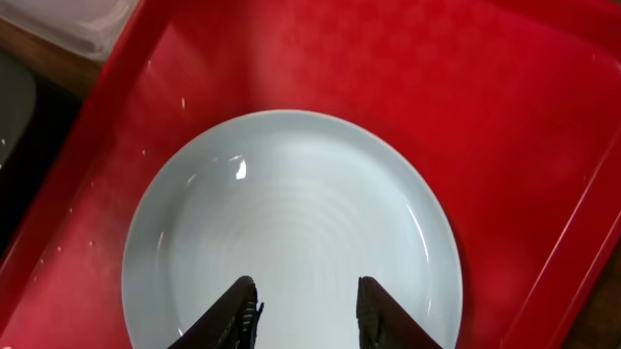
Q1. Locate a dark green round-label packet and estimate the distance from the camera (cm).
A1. This image doesn't seem to have a dark green round-label packet in it.

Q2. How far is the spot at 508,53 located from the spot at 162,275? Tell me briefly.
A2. Roughly 24.5 centimeters in a straight line.

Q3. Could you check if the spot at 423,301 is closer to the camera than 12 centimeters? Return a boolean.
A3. False

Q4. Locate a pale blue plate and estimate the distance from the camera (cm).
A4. 288,232, 20.1 centimeters

